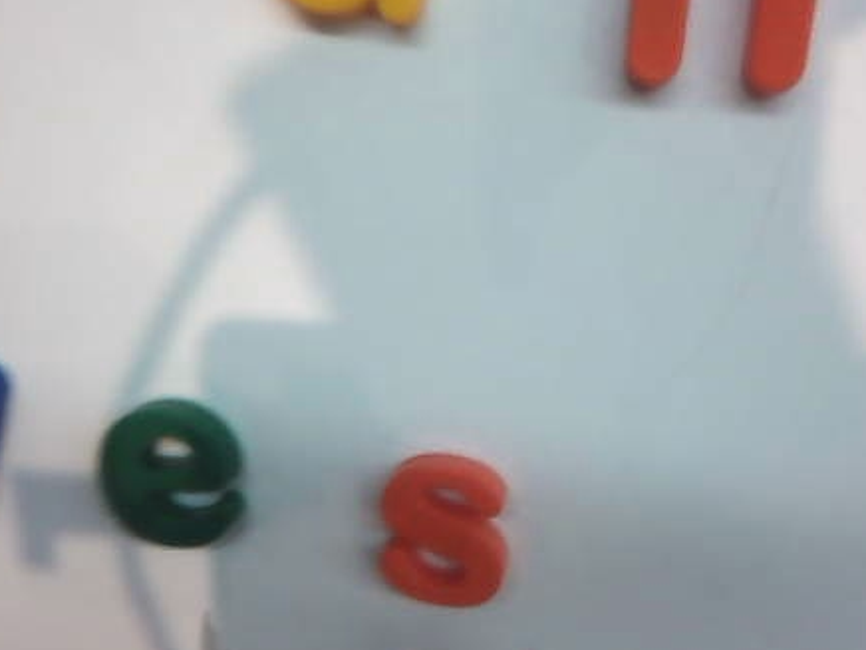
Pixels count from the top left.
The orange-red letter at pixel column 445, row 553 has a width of 0.016 metres.
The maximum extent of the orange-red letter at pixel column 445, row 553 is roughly 0.024 metres.
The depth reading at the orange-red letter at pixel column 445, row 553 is 0.139 metres.
